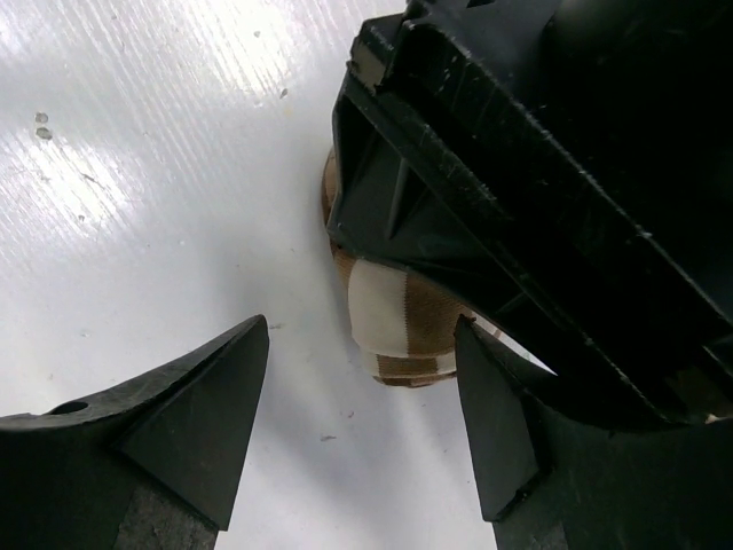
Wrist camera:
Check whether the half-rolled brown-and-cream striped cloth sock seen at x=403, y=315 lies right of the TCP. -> yes
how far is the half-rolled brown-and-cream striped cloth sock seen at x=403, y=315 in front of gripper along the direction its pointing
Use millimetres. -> About 5 mm.
